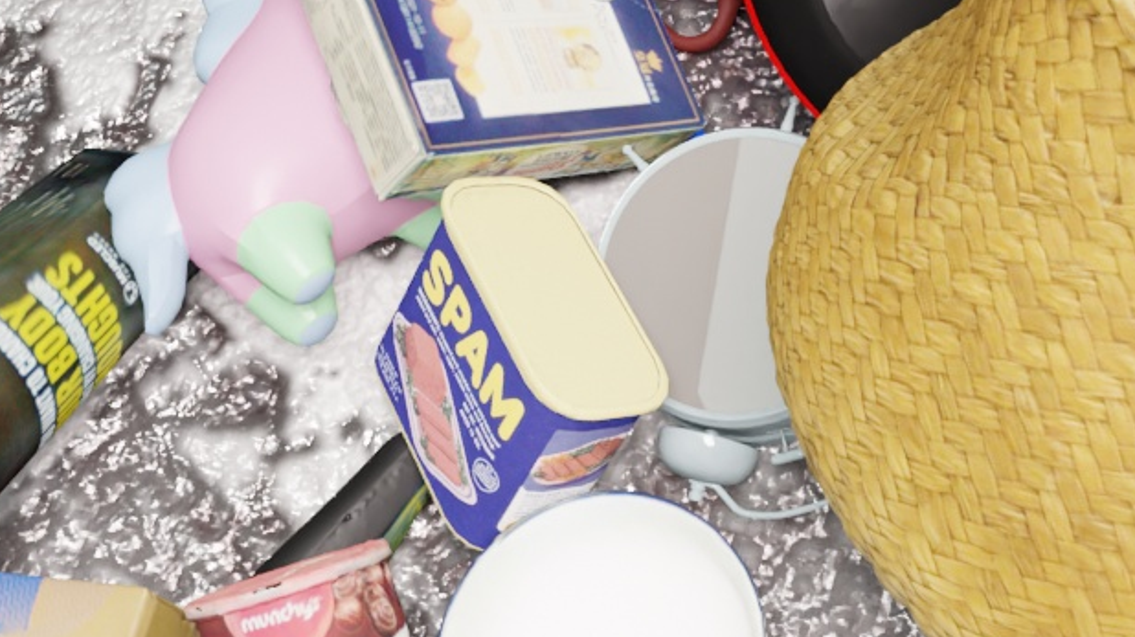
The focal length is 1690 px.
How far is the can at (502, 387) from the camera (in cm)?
64.4
